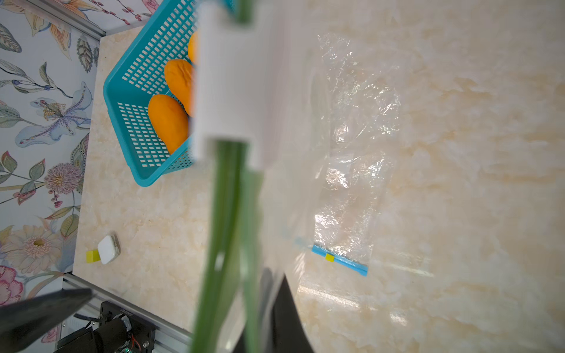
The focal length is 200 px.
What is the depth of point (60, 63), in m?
0.58
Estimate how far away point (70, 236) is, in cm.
62.8
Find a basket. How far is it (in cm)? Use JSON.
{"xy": [134, 82], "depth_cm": 44.9}
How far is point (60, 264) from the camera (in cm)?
61.0
